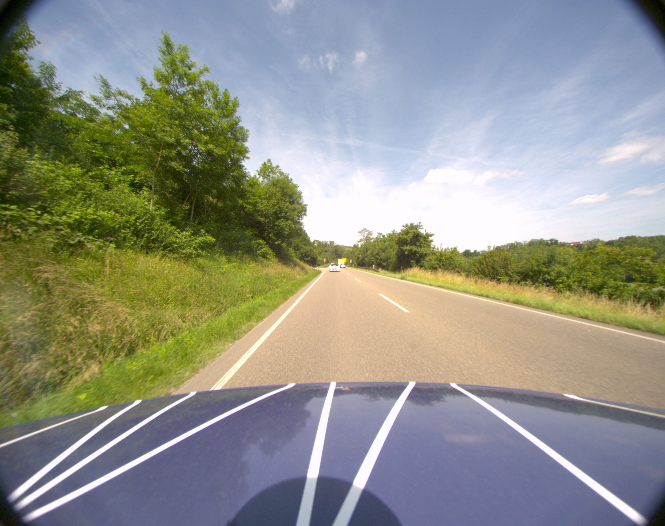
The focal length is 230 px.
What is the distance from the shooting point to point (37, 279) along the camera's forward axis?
4.43 m

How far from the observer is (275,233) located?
80.6 feet

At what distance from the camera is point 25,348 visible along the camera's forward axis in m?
3.51

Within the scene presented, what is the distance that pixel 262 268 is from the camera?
61.3 ft

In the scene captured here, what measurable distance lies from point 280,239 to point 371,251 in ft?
106

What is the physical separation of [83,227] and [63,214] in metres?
0.50

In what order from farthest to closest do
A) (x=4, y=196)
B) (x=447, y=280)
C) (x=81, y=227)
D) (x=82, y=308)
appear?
(x=447, y=280), (x=81, y=227), (x=4, y=196), (x=82, y=308)

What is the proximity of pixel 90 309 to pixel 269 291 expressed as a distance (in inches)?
359

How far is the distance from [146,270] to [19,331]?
3.86 metres

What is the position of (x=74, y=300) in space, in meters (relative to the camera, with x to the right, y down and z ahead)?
(-4.87, 0.65, 4.39)

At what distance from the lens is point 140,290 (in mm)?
6636

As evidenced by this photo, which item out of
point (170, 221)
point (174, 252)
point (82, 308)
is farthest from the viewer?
point (170, 221)

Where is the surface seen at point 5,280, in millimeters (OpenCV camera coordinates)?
(-5184, 241, 3682)

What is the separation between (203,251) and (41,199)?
614cm

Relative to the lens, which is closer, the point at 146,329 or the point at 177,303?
the point at 146,329

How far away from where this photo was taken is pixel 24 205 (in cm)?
601

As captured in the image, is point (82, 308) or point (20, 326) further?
point (82, 308)

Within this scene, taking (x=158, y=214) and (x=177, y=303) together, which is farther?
(x=158, y=214)

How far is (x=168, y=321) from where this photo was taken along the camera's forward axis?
622 cm

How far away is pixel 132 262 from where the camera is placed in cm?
661

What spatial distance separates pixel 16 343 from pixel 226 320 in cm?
346

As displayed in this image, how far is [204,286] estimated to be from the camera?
837cm

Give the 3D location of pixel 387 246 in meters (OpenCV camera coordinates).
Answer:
(11.16, -3.89, 48.79)
